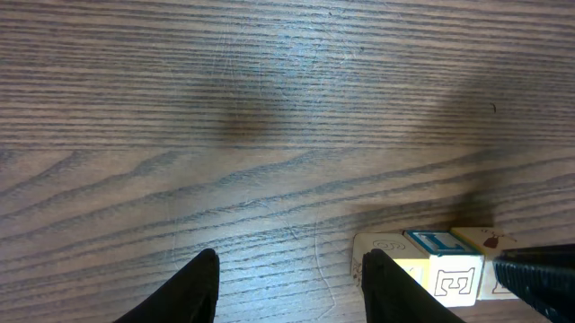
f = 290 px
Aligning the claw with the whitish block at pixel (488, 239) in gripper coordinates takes 0.113 m right and 0.038 m down.
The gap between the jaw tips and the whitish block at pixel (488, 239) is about 0.132 m.
